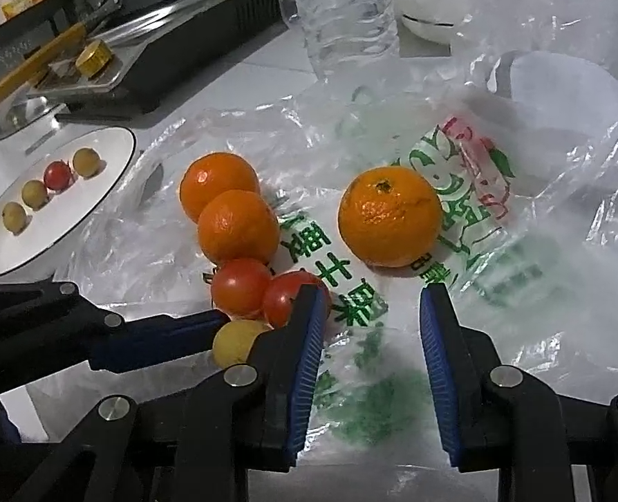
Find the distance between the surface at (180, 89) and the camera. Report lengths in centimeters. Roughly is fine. 45 centimeters.
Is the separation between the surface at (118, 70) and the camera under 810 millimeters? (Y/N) Y.
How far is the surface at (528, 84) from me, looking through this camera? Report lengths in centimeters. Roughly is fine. 14 centimeters.
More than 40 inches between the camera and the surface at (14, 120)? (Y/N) N.
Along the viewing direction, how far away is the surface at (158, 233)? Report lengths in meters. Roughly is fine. 0.23 meters.
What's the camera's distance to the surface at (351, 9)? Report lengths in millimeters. 250 millimeters.
